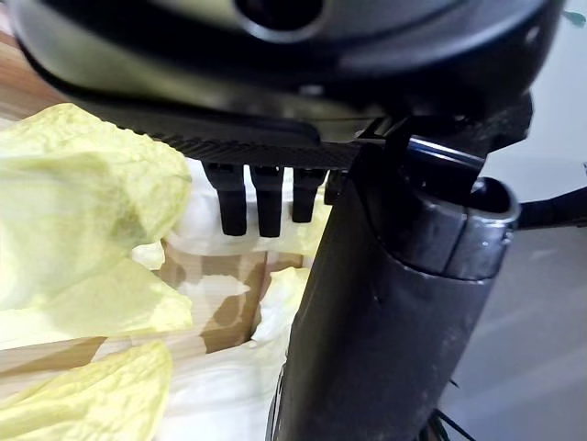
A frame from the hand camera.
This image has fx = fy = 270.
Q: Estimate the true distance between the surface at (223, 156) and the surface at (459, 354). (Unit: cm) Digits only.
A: 7.3
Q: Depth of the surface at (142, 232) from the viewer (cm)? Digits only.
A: 15.1
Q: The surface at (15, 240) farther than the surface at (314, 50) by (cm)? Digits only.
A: 7.9
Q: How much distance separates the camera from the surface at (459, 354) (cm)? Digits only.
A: 5.3
